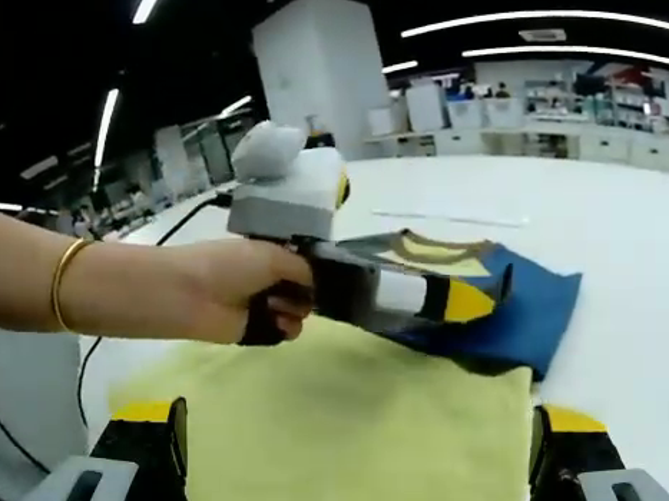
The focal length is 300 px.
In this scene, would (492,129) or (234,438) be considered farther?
(492,129)

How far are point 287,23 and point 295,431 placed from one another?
363.0cm

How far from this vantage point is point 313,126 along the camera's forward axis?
2.885 m

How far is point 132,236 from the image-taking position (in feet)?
3.814

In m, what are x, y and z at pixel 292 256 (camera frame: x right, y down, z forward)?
(-0.023, 0.004, 0.168)

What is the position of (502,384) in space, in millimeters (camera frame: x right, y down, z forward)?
(111, 89, 166)

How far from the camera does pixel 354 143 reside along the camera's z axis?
3018 mm

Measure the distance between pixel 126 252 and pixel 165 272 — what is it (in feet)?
0.090

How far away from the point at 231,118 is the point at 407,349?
6.192 m

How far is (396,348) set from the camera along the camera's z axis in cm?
23.7

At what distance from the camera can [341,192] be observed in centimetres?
19.8

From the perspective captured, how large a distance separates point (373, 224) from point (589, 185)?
0.505 metres

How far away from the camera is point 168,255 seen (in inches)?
5.75

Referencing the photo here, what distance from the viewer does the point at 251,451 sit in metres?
0.172

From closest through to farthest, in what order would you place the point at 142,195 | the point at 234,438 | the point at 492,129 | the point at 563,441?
the point at 563,441, the point at 234,438, the point at 492,129, the point at 142,195

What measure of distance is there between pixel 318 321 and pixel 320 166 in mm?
168

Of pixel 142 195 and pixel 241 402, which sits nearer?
pixel 241 402

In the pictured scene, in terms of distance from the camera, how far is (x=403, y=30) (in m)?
4.232

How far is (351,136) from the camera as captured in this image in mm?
2988

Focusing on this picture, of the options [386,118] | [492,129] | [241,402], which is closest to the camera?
[241,402]

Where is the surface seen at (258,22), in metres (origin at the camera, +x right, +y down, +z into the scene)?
(-0.956, -2.772, 2.833)

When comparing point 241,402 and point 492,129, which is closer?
point 241,402

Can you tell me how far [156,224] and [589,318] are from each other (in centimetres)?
153.2
